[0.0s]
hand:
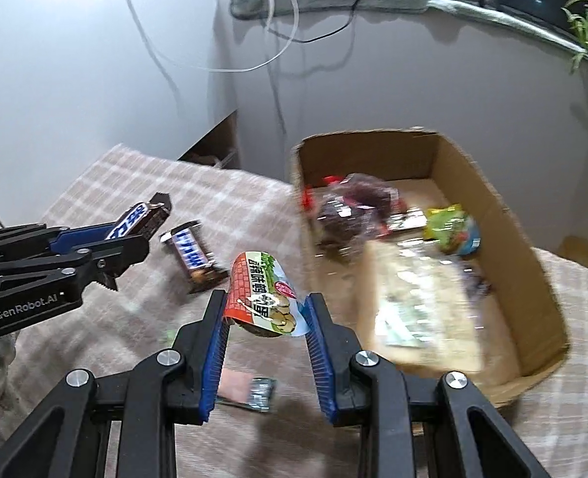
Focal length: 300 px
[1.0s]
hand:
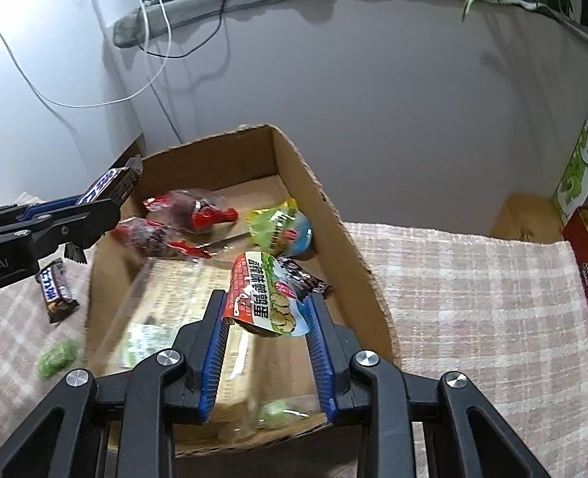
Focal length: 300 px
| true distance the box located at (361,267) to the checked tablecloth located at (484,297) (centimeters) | 13 |
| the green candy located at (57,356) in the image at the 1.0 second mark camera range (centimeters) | 19 |
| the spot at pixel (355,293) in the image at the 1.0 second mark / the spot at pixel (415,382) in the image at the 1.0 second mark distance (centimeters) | 11 |
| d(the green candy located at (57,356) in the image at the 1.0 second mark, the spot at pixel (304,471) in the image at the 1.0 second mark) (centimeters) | 22 |
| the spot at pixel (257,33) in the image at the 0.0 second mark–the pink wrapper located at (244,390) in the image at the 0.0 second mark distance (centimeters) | 68 |
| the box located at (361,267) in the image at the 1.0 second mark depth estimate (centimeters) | 17 |
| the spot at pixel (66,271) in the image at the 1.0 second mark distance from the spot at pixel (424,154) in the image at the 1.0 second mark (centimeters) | 66 |
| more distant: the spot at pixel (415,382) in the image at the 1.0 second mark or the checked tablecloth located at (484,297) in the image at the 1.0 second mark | checked tablecloth located at (484,297) in the image at the 1.0 second mark |
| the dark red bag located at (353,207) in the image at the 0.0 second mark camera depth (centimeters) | 24 |
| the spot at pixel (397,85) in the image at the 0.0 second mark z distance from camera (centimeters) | 54 |
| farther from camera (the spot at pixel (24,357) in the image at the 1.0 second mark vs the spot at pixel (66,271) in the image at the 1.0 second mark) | spot at pixel (66,271) in the image at the 1.0 second mark |
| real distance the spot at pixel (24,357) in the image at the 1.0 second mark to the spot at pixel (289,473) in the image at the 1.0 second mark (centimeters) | 27 |
